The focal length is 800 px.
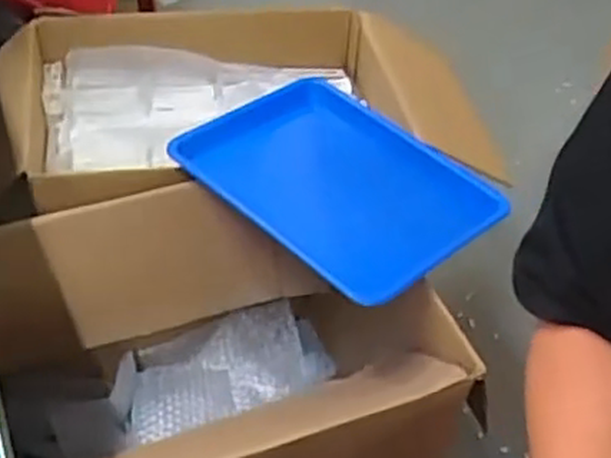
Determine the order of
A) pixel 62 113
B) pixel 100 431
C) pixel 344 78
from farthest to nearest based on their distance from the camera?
pixel 344 78 → pixel 62 113 → pixel 100 431

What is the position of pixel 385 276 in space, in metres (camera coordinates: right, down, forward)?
(0.081, 0.048, 0.800)

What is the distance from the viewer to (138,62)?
1203 millimetres

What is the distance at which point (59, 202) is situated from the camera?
907mm

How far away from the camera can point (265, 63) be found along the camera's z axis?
1.277 meters

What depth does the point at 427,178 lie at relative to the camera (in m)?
0.943

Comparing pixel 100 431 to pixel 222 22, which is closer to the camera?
pixel 100 431

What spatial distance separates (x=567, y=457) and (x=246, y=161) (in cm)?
64.5

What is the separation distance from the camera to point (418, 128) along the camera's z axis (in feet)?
6.102

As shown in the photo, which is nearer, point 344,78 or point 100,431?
point 100,431

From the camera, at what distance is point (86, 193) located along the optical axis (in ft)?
2.983

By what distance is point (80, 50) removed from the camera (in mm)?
1181

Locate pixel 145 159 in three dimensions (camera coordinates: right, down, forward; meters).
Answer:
(-0.222, -0.096, 1.106)

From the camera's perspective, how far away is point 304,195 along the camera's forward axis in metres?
0.892

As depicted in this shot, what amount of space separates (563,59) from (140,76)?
113.1 cm

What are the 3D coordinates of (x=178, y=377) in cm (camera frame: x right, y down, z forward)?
(-17.0, 19.8, 106.4)

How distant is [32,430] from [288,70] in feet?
2.078

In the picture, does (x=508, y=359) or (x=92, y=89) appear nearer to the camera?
(x=92, y=89)

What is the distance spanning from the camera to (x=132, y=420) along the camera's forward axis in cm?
101.6

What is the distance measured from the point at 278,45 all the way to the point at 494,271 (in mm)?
512

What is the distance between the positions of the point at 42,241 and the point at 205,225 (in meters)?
0.181

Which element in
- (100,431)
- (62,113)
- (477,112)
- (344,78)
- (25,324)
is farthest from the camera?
(477,112)

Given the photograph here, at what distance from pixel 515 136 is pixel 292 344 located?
970mm
